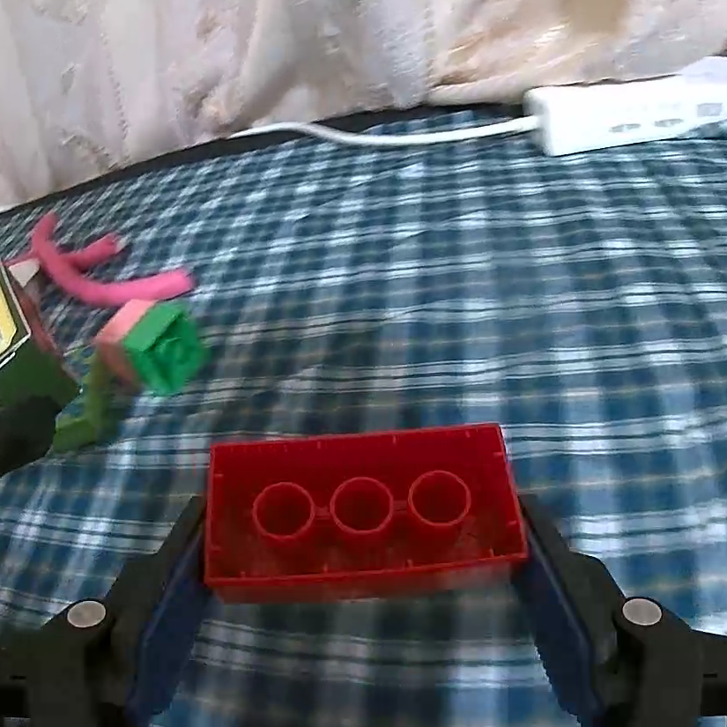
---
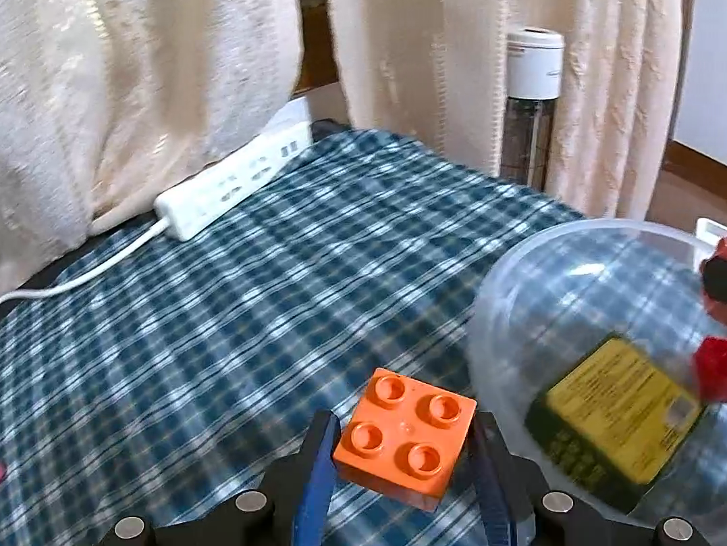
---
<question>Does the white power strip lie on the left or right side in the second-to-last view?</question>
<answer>right</answer>
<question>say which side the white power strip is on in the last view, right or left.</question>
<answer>left</answer>
